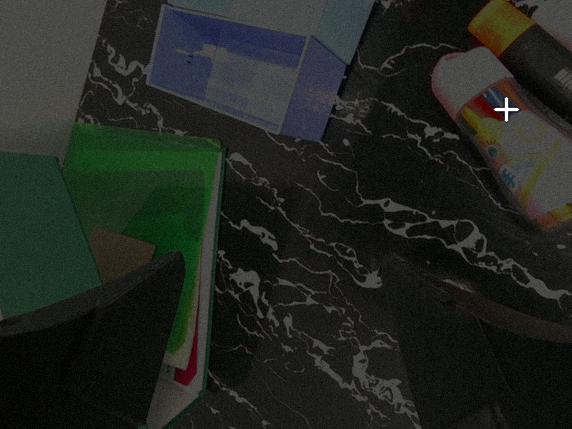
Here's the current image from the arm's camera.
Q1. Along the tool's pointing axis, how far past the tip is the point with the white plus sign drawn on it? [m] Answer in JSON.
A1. {"estimate_m": 0.109}

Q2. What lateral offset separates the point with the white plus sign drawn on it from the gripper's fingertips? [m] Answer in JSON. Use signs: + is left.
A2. {"left_m": -0.137}

